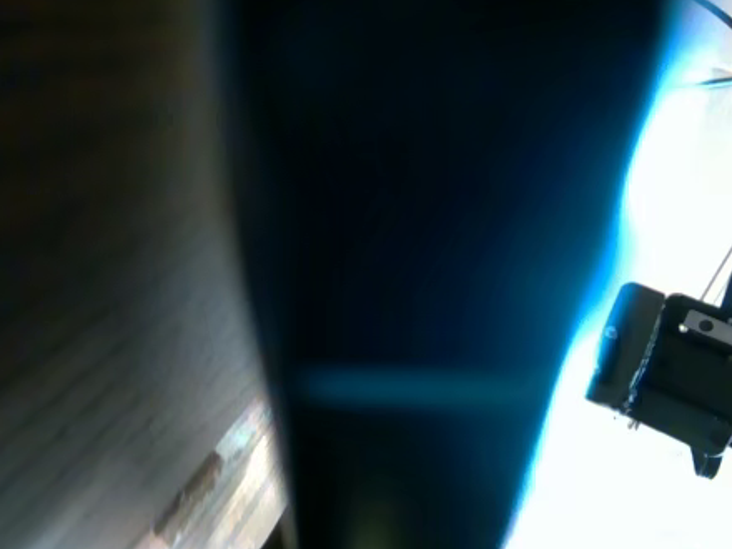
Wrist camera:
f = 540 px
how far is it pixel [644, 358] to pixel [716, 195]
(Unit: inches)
Close to 27.7 inches.

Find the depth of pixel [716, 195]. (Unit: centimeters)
Pixel [716, 195] sits about 82.1 centimeters away.

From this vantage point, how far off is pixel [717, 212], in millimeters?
828 millimeters or so.

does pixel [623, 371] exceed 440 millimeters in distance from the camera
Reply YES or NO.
NO

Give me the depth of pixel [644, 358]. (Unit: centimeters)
Close to 26.4 centimeters.

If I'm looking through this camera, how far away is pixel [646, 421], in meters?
0.280 meters or so.

